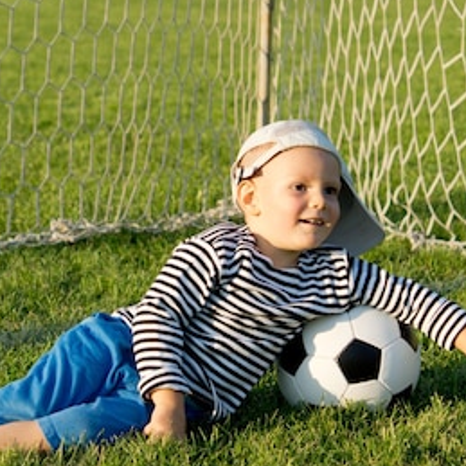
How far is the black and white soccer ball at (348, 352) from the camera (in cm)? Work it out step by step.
Edge pixels: (277, 360), (420, 360)
Physical size ~ 31.0 cm
Size in pixels = 420 - 277 = 143 px
Focal length ~ 1440 px
Distance from the camera = focal length * physical size / size in pixels = 1440 * 31.0 / 143 = 312.2 cm
